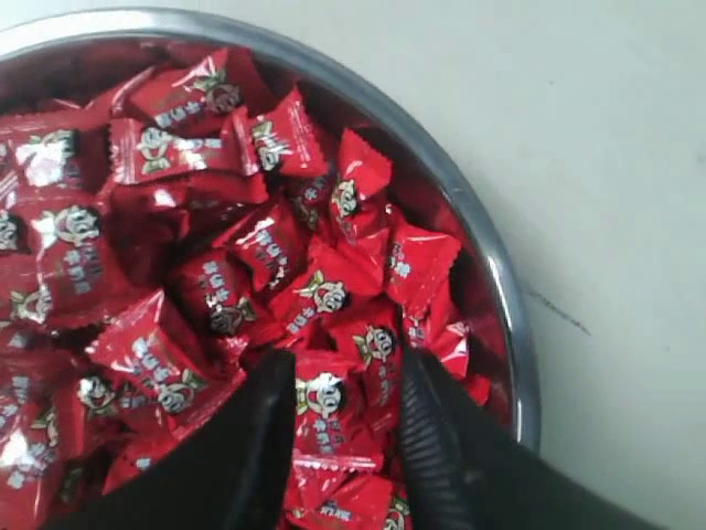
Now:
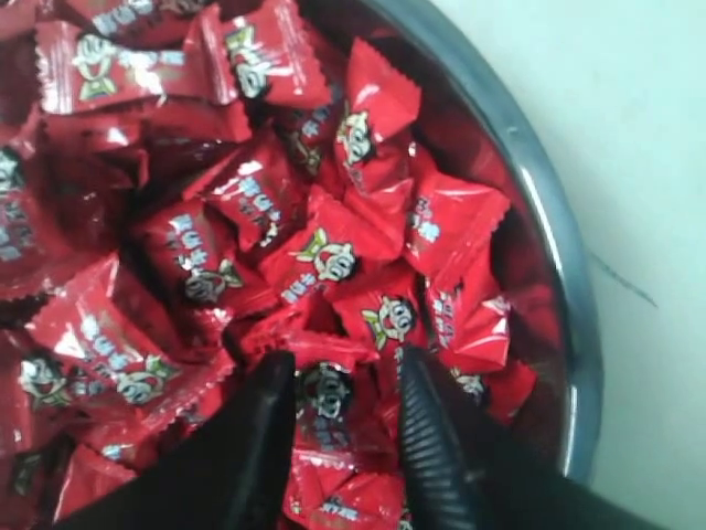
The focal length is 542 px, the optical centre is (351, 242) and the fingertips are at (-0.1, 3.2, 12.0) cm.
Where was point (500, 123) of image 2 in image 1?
[449, 185]
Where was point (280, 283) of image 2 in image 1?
[286, 316]
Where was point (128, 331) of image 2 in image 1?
[170, 349]
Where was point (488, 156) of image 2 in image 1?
[444, 211]
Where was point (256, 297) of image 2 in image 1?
[266, 329]
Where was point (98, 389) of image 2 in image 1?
[139, 403]
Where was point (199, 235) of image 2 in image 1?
[223, 277]
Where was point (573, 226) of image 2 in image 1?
[508, 262]
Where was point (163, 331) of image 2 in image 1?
[195, 353]
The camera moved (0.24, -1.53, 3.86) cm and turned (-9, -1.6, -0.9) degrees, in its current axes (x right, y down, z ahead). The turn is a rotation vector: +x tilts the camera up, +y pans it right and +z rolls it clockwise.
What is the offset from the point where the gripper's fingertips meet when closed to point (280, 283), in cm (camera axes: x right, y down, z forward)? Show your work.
In image 1: (286, 316)
Lens distortion: small
Without the rotation = (286, 316) rotated by (9, 1.6, 0.9) degrees = (301, 229)
Shift in y = 229 − 283 = -54 px
Pixels from centre = 229 − 242 = -13 px
Depth = (focal length × move down − pixels from centre × move ahead) / shift = (542 × (-1.53) − (-13) × 3.86) / (-54) = (-829.26 − (-50.18)) / (-54) = -779.08 / (-54) = 14.4 cm
Right of the camera = (x − centre x) × depth / focal length = (280 − 351) × 14.4 / 542 = -1.9 cm
Down from the camera = (y − centre y) × depth / focal length = (283 − 242) × 14.4 / 542 = 1.1 cm
Offset = (right, down, depth) − fingertips = (-1.9, 1.1, 14.4) − (-0.1, 3.2, 12.0) = (-1.8, -2.1, 2.4) cm
Between the fingers? no
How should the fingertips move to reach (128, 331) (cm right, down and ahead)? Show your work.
In image 1: (170, 349)
Lens distortion: small
Without the rotation = (170, 349) rotated by (9, 1.6, 0.9) degrees = (189, 259)
Shift in y = 259 − 331 = -72 px
Pixels from centre = 259 − 242 = 17 px
Depth = (focal length × move down − pixels from centre × move ahead) / shift = (542 × (-1.53) − 17 × 3.86) / (-72) = (-829.26 − 65.62) / (-72) = -894.88 / (-72) = 12.4 cm
Right of the camera = (x − centre x) × depth / focal length = (128 − 351) × 12.4 / 542 = -5.1 cm
Down from the camera = (y − centre y) × depth / focal length = (331 − 242) × 12.4 / 542 = 2.0 cm
Offset = (right, down, depth) − fingertips = (-5.1, 2.0, 12.4) − (-0.1, 3.2, 12.0) = (-5.0, -1.2, 0.4) cm
Between the fingers? no
